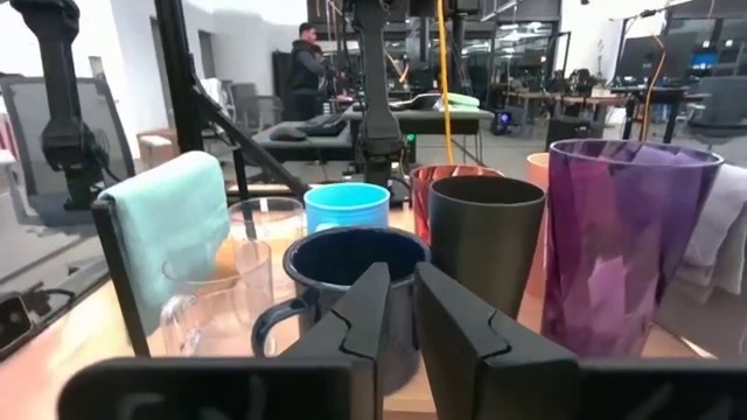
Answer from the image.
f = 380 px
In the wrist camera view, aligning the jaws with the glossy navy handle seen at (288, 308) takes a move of 6.2 centimetres to the left and 8.4 centimetres down.
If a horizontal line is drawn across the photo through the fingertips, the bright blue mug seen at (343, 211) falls above it.
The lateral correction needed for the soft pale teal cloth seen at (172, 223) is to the left.
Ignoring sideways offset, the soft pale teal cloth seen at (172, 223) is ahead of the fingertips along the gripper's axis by 15.6 centimetres.
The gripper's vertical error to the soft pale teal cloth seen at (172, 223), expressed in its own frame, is 4.7 centimetres down.
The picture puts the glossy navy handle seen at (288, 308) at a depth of 23.7 centimetres.
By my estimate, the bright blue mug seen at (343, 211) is 34.8 centimetres from the camera.
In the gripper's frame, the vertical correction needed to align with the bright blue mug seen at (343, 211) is 6.6 centimetres down.
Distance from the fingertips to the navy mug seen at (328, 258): 20.0 centimetres.
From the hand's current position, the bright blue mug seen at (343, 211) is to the left.
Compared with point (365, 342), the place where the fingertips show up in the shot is higher.
